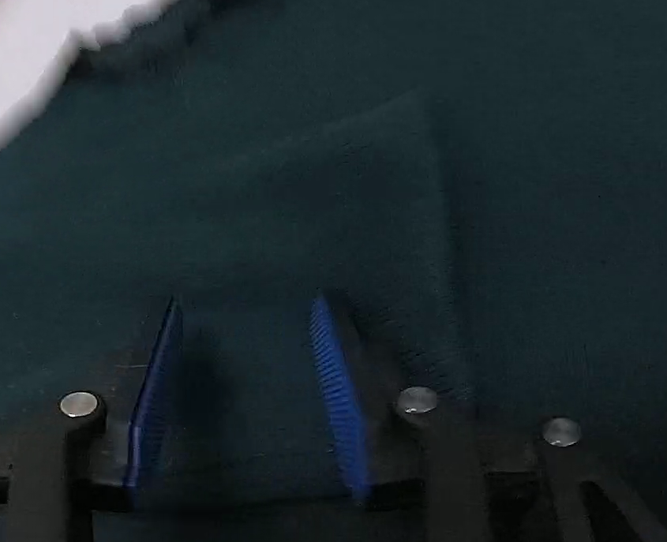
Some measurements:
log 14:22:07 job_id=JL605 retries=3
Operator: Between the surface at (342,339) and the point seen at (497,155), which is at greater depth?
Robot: point seen at (497,155)
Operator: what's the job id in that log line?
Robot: the job id is JL605.
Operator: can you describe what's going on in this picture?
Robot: an open black gripper with ridged blue pads is pointing at a dark green-blue cloth that fills most of the view. the cloth has a folded or layered part with a visible corner, and there's a pale surface in the top left. the picture is dim and a bit blurry.
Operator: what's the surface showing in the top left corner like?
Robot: a pale, whitish-pink surface
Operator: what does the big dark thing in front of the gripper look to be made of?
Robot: fabric, some kind of cloth
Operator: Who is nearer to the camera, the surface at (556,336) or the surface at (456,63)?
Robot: surface at (556,336)
